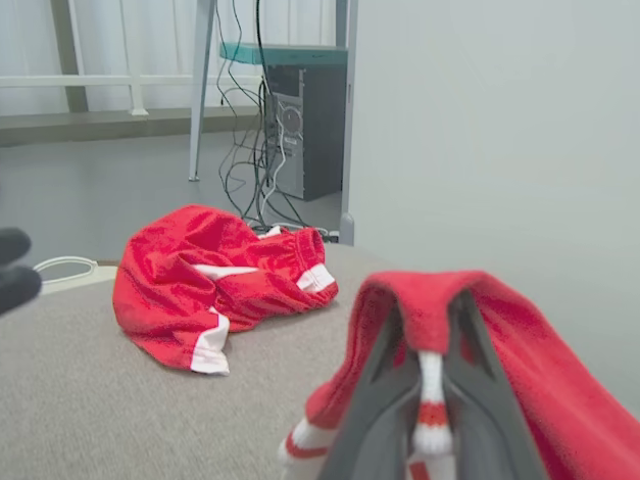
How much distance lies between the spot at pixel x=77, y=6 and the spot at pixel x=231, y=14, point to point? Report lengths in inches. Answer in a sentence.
From the spot at pixel x=77, y=6 to the spot at pixel x=231, y=14 it is 31 inches.
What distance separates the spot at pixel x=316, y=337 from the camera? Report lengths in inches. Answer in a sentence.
The photo places the spot at pixel x=316, y=337 at a depth of 17 inches.
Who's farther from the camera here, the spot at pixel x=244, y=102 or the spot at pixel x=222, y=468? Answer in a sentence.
Of the spot at pixel x=244, y=102 and the spot at pixel x=222, y=468, the one sitting further away is the spot at pixel x=244, y=102.
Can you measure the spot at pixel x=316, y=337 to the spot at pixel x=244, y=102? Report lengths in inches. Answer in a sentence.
Going straight from the spot at pixel x=316, y=337 to the spot at pixel x=244, y=102 covers 106 inches.
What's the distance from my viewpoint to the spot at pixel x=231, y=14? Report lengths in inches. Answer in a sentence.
The estimated depth of the spot at pixel x=231, y=14 from the camera is 98 inches.
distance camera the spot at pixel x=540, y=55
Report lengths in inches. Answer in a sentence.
The photo places the spot at pixel x=540, y=55 at a depth of 25 inches.
